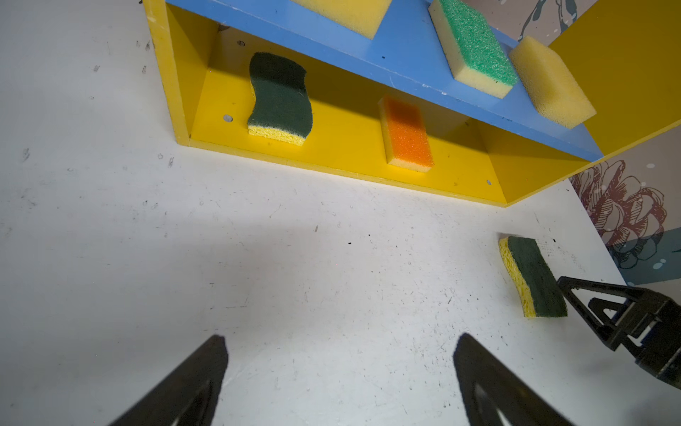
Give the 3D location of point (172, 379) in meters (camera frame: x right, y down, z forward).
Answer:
(-0.049, 0.047, 0.071)

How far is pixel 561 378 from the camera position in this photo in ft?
1.055

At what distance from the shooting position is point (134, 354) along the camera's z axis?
0.173m

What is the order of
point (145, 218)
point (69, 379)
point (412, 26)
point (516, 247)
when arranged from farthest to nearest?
point (516, 247) > point (412, 26) > point (145, 218) > point (69, 379)

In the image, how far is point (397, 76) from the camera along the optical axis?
19.6 cm

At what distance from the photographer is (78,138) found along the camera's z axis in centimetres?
21.6

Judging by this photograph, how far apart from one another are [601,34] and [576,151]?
17.3 centimetres

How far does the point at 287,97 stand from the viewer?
28.5 cm

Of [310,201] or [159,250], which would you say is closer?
[159,250]

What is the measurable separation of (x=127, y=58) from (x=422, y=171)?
0.387 m

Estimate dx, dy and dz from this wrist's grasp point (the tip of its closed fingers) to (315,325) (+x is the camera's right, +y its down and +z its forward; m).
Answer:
(-0.022, 0.052, 0.134)

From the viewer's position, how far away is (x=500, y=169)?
17.34 inches

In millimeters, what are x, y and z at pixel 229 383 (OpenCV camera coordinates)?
(-85, 127, 187)

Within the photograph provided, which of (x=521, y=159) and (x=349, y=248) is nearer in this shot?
(x=349, y=248)

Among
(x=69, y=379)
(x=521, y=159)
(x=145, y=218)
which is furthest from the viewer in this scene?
(x=521, y=159)

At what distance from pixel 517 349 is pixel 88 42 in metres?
0.606

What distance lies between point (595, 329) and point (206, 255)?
40.2 centimetres

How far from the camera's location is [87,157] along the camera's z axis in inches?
8.35

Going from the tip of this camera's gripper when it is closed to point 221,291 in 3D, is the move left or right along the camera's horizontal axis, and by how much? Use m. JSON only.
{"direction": "left", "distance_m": 0.102}

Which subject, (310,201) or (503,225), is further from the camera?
(503,225)

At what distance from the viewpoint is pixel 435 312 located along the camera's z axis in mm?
286

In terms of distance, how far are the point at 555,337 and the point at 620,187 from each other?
1.506 ft

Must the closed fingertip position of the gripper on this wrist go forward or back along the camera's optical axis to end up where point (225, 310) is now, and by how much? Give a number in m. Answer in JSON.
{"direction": "forward", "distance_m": 0.111}

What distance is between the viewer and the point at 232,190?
0.823ft

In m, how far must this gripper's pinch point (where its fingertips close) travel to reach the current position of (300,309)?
0.145

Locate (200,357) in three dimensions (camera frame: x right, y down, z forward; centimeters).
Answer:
(-4.6, 4.6, 7.9)
